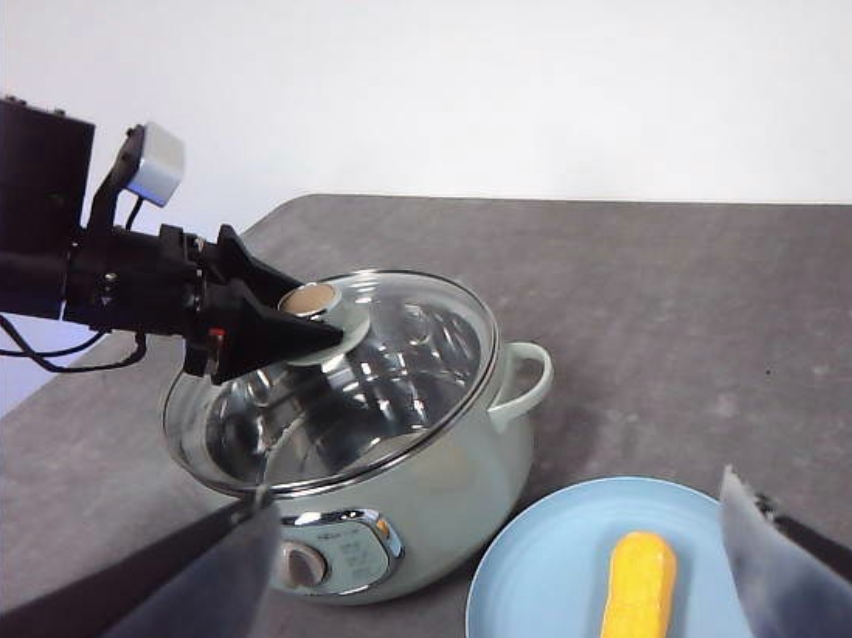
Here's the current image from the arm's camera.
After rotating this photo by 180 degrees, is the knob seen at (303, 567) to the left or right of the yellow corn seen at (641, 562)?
right
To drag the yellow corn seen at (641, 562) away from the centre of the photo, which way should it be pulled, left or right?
right
